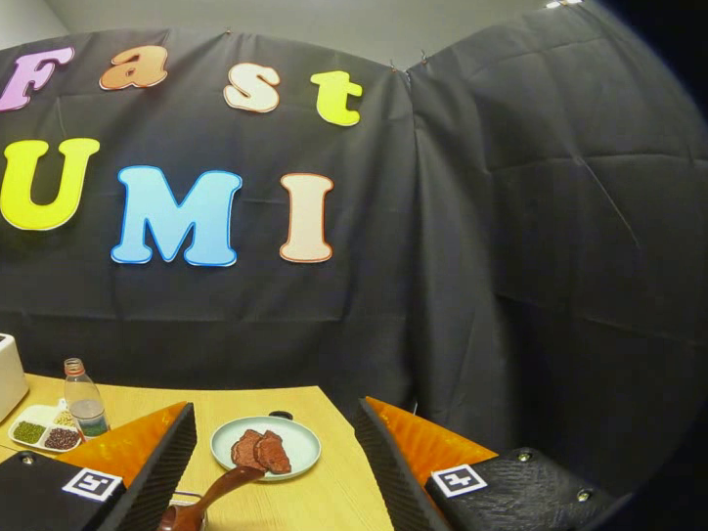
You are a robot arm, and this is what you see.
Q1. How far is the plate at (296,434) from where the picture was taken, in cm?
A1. It's about 51.9 centimeters away.

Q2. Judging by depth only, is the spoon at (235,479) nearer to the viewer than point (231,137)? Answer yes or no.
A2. Yes.

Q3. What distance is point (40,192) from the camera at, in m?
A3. Estimated at 0.525 meters.

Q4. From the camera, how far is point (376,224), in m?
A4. About 1.068 meters from the camera.

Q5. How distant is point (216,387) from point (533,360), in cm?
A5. Best guess: 91.0 centimeters.

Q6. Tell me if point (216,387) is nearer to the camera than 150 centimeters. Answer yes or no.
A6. Yes.

